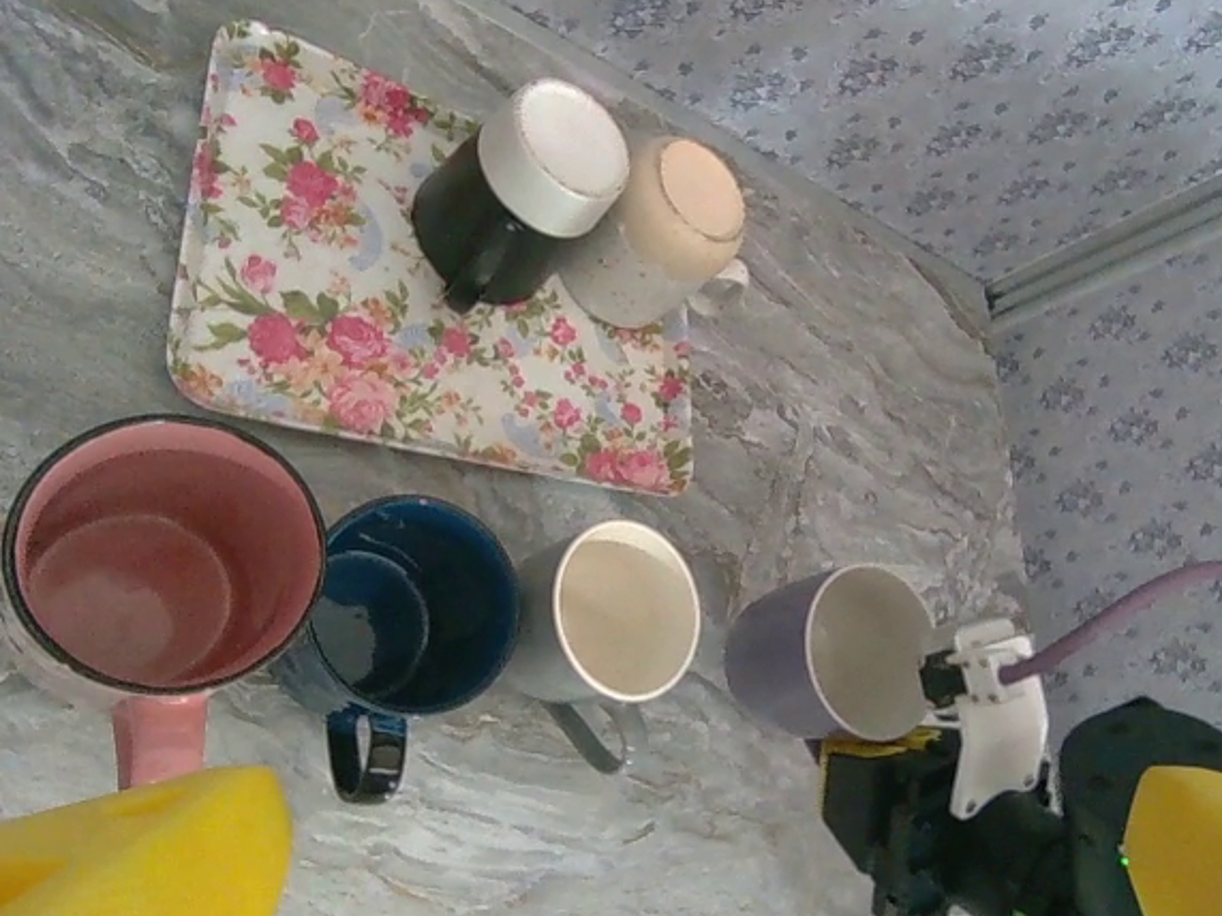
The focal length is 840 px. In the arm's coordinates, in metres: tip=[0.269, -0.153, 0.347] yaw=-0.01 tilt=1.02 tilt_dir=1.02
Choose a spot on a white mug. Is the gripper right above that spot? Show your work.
White mug: at (621, 611)
Going straight down, the gripper lands at: (164, 819)
Offset right in the image ~ 0.166 m
Offset up in the image ~ 0.099 m
Image right, in the arm's axes = (cos(yaw), sin(yaw)) = (cos(-0.01), sin(-0.01)) = (1.000, -0.010)
Image up, in the arm's axes = (-sin(yaw), cos(yaw)) = (0.010, 1.000)
Move = offset right * image right + offset up * image up = 0.166 * (1.000, -0.010) + 0.099 * (0.010, 1.000) = (0.167, 0.097) m
Target = tip + move = (0.269, -0.153) + (0.167, 0.097) = (0.436, -0.056) m
Distance to move = sqrt(0.167**2 + 0.097**2) = 0.193 m
Lined up (within 0.02 m)? 0.193 >= 0.02, so no
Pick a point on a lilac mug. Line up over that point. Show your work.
Lilac mug: at (835, 653)
Going straight down, the gripper lands at: (164, 819)
Offset right in the image ~ 0.278 m
Offset up in the image ~ 0.087 m
Image right, in the arm's axes = (cos(yaw), sin(yaw)) = (cos(-0.01), sin(-0.01)) = (1.000, -0.010)
Image up, in the arm's axes = (-sin(yaw), cos(yaw)) = (0.010, 1.000)
Move = offset right * image right + offset up * image up = 0.278 * (1.000, -0.010) + 0.087 * (0.010, 1.000) = (0.279, 0.084) m
Target = tip + move = (0.269, -0.153) + (0.279, 0.084) = (0.548, -0.069) m
Distance to move = sqrt(0.279**2 + 0.084**2) = 0.291 m
Lined up already (within 0.02 m)? 0.291 >= 0.02, so no
